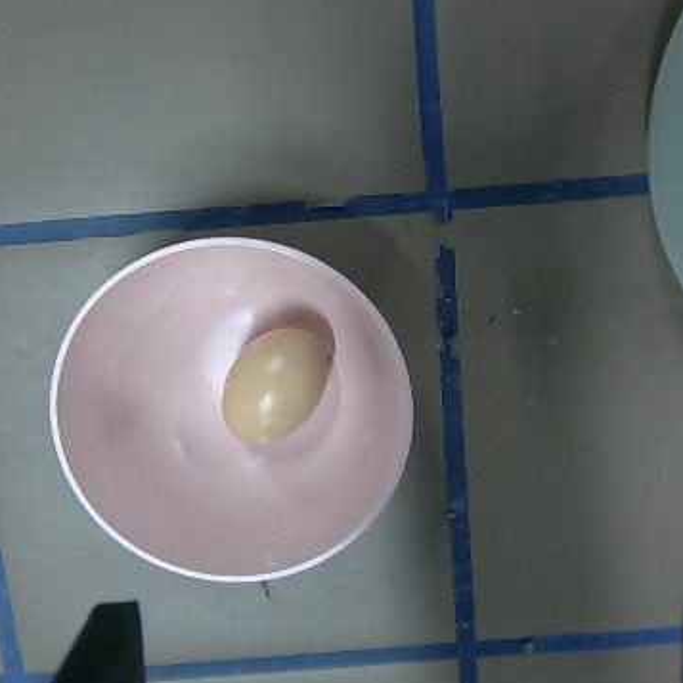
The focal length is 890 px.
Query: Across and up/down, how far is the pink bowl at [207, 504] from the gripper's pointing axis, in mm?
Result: Left 69 mm, down 53 mm
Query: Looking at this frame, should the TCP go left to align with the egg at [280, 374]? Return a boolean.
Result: True
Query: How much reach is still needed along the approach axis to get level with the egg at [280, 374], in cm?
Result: Approximately 22.0 cm
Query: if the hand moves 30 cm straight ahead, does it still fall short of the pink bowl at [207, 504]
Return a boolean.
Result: False
